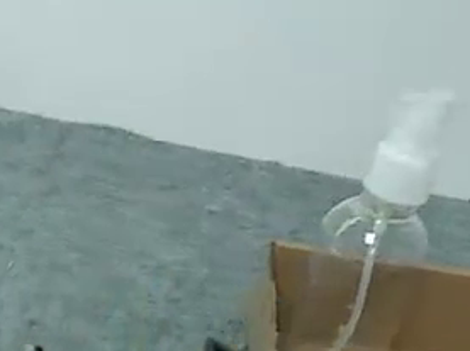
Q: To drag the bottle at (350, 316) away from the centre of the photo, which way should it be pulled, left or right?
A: right
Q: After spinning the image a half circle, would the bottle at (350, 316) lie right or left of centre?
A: left
